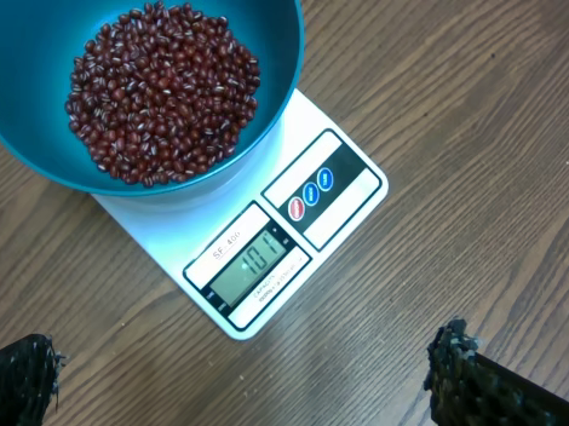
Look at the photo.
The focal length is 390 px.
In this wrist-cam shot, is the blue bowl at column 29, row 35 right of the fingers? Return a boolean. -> False
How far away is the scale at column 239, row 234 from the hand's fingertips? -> 166 mm.
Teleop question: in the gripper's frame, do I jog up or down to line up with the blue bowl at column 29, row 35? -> Up.
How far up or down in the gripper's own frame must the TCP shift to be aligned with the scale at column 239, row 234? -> 51 mm down.
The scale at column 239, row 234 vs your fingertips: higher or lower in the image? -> Higher.
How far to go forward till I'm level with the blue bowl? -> 181 mm.
